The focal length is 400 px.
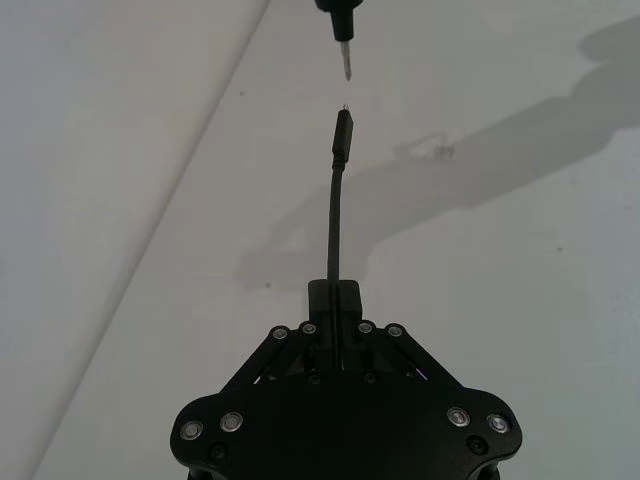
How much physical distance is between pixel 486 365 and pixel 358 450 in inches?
7.09

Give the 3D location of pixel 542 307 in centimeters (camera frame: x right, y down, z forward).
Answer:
(14.7, 4.3, 25.7)

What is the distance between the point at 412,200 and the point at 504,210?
72 mm

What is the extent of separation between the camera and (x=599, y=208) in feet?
0.926

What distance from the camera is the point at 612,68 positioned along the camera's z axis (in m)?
0.340

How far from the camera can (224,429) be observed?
0.333ft

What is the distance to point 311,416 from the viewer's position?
10.5cm

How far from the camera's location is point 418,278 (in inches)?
11.53

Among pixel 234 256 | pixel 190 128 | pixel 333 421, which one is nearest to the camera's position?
pixel 333 421

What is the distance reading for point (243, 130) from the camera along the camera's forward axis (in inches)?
17.74

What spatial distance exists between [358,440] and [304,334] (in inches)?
2.16

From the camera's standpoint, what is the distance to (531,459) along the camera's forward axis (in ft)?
0.699

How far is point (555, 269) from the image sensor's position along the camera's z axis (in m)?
0.268

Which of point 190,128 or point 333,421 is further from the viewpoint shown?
point 190,128

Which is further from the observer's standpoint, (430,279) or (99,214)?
(99,214)

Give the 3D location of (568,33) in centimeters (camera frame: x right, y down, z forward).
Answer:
(24.2, -20.2, 37.7)

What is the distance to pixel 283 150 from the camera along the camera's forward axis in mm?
412

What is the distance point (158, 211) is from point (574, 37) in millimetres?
452

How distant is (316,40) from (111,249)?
35.7 cm

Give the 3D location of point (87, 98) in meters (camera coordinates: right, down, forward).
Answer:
(-0.228, -0.141, 0.384)

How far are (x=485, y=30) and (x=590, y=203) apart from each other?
0.238 meters

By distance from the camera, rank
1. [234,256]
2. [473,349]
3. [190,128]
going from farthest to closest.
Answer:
[190,128]
[234,256]
[473,349]
